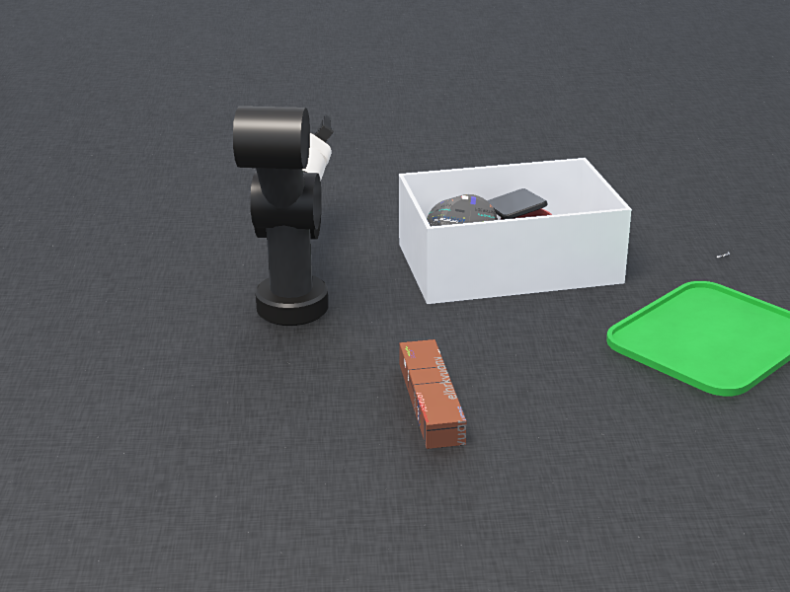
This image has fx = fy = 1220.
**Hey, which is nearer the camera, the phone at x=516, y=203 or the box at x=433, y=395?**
The box

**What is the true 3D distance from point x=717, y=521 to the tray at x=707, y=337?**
0.39 m

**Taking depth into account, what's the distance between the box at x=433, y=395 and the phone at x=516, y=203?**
0.43 m

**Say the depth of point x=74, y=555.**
1.28 m

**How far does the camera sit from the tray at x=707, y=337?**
1.66 m

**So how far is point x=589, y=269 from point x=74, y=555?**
0.86 m

